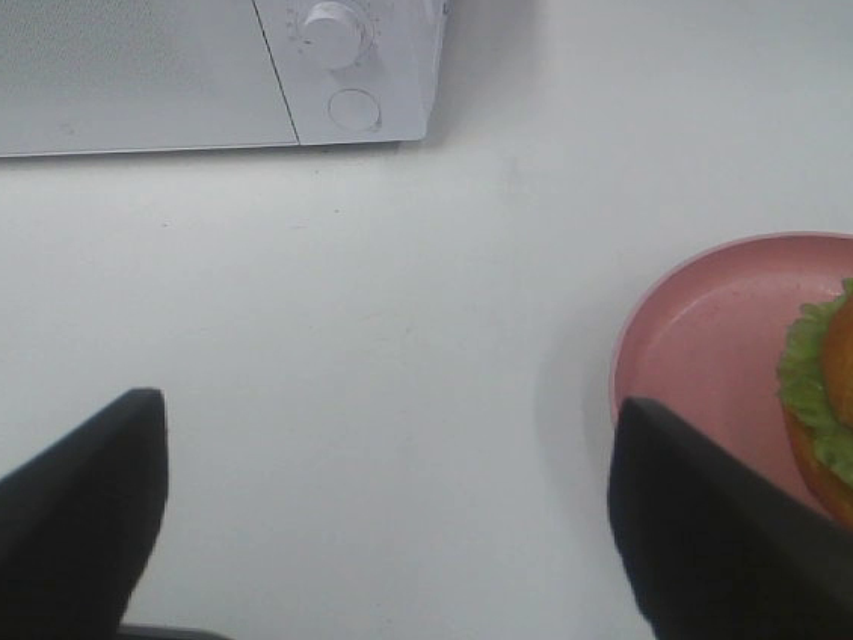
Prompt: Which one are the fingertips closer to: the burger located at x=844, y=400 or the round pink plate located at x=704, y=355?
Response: The burger

